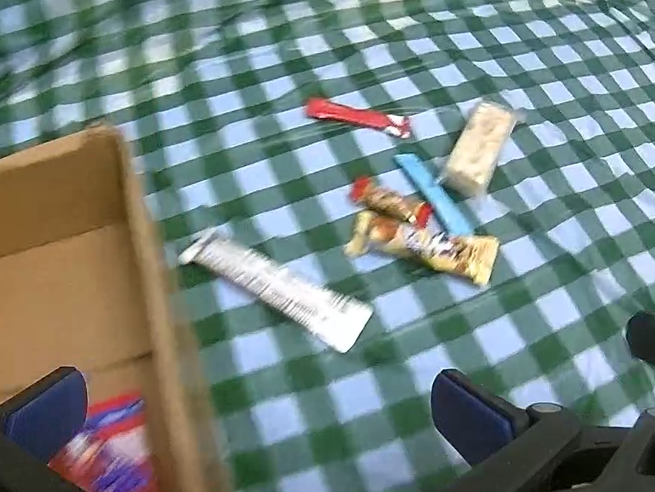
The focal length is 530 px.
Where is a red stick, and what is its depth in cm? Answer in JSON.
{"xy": [356, 118], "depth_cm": 51.9}
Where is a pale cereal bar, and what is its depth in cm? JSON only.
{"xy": [478, 148], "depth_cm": 45.7}
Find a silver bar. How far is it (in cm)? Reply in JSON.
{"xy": [277, 292], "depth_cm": 42.0}
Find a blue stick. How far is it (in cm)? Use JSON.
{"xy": [434, 191], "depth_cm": 46.1}
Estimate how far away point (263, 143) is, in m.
0.520
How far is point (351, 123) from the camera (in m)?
0.520
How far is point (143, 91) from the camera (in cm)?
58.9
